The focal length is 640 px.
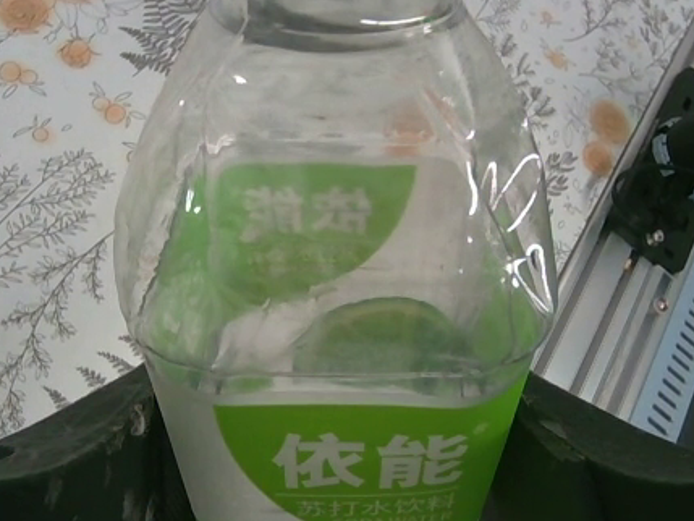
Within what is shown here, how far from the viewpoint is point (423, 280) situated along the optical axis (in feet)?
0.256

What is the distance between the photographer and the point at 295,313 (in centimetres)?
7.8

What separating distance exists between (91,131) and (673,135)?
1.382 ft

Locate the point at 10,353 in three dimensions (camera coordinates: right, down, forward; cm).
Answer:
(-16.8, 4.6, 31.2)

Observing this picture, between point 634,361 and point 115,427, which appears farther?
point 634,361

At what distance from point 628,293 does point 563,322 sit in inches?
2.62

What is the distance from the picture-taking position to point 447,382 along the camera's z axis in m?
0.080

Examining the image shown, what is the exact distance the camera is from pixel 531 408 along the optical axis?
9.3 cm

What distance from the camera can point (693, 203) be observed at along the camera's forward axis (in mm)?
507

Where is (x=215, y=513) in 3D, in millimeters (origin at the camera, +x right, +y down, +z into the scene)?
(-20, 39, 96)

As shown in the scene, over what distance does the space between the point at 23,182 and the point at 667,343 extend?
1.449 feet

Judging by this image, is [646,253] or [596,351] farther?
[646,253]

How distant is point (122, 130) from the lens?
367 millimetres

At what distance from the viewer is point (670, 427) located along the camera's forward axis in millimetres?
443

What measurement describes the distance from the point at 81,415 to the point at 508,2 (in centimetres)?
51.5

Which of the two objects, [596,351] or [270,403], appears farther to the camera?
[596,351]

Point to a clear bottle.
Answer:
[340, 272]

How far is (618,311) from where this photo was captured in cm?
46.0
